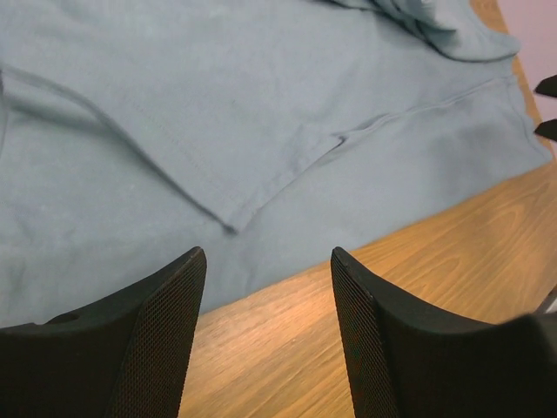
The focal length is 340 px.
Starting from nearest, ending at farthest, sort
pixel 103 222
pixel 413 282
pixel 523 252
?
pixel 103 222 < pixel 413 282 < pixel 523 252

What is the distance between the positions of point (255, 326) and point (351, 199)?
0.130 m

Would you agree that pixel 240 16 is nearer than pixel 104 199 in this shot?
No

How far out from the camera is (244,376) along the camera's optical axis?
0.211 metres

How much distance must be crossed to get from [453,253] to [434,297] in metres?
0.058

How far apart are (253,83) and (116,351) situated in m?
0.226

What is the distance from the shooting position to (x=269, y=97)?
0.261 m

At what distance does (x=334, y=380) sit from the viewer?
0.245 meters

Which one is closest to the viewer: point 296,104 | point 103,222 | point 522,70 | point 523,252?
point 103,222

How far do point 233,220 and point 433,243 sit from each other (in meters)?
0.216

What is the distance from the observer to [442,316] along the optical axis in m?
0.076

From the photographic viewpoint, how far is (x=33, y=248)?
16.8cm

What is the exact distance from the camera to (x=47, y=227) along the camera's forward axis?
17.3cm

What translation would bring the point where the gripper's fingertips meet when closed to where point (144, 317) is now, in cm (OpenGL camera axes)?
(-2.7, -0.7, 6.6)

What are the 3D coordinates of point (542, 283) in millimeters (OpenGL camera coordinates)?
(344, -92, -443)

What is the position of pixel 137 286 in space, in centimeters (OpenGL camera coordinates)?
(-4.2, -2.2, -10.0)

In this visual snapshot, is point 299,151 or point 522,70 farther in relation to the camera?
point 522,70

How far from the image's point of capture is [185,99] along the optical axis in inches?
8.83

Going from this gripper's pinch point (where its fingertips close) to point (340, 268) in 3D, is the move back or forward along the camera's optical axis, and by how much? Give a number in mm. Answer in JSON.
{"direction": "back", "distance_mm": 25}

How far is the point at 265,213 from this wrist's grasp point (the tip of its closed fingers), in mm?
93

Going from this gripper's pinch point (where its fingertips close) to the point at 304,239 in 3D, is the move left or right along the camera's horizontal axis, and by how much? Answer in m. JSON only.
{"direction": "right", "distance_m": 0.024}

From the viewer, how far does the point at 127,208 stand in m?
0.195

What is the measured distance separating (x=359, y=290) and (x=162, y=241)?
140 mm

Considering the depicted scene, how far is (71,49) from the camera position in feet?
0.638

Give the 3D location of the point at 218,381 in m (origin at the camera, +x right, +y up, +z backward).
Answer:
(-0.038, -0.101, -0.202)

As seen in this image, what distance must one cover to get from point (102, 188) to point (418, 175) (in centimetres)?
28.6

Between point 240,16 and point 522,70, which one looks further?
point 522,70
